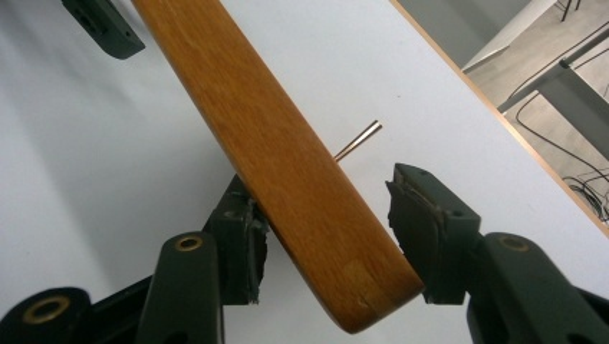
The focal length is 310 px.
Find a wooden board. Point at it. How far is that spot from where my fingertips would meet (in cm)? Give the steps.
Where the fingertips would meet: at (328, 189), depth ≈ 11.2 cm
Wooden board: at (362, 280), depth ≈ 7.2 cm
Ahead = object depth - fingertip depth = 7.2 - 11.2 = -4.0 cm
Right of the fingertips ≈ 0.5 cm
Down from the fingertips ≈ 1.9 cm
Total distance = √(ahead² + right² + down²) = √((-4.0)² + 0.5² + 1.9²) = 4.5 cm
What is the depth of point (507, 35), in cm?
164.6
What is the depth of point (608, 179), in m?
1.698
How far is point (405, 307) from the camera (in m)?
0.218
